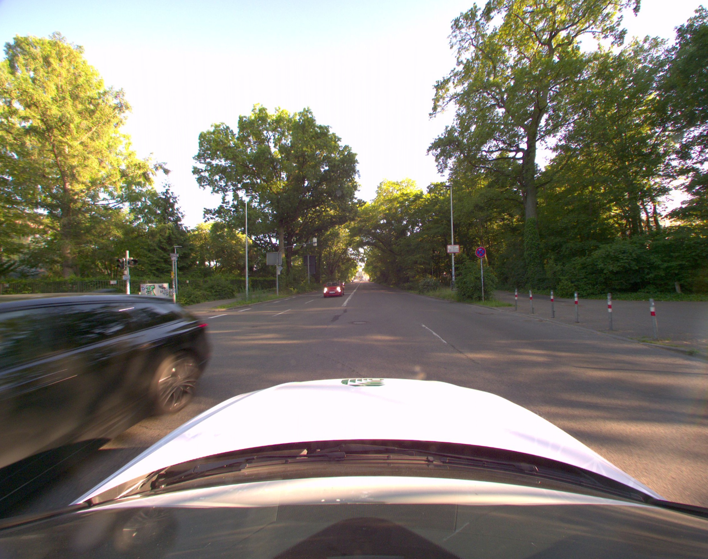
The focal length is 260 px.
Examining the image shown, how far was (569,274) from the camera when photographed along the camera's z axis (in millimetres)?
17141

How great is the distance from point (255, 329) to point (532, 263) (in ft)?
67.9

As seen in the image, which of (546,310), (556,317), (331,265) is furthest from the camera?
(331,265)

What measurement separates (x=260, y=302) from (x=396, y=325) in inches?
627

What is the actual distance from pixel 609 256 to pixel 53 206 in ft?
118

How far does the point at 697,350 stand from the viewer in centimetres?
510

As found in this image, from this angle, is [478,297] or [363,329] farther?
[478,297]

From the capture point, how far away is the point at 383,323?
8.93 m

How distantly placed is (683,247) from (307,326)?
1910 cm

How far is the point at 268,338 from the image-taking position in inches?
281

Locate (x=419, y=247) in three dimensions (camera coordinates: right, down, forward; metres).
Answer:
(7.19, -3.56, 31.21)

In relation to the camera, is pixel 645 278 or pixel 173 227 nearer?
pixel 645 278

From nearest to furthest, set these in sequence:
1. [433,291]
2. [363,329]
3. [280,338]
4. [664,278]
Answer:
[280,338] < [363,329] < [664,278] < [433,291]

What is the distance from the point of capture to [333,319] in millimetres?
9946

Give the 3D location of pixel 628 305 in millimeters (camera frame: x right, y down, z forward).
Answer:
(11893, 1205, 11678)

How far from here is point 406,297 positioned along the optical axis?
2155 centimetres

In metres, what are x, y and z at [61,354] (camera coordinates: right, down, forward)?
(-2.15, 0.55, 1.92)

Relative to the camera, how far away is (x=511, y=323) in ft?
28.3

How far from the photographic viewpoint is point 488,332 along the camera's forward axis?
733cm

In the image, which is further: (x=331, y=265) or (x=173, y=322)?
(x=331, y=265)

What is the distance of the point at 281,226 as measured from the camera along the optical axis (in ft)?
97.3

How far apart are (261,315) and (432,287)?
54.8 feet

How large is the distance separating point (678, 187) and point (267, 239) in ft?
112
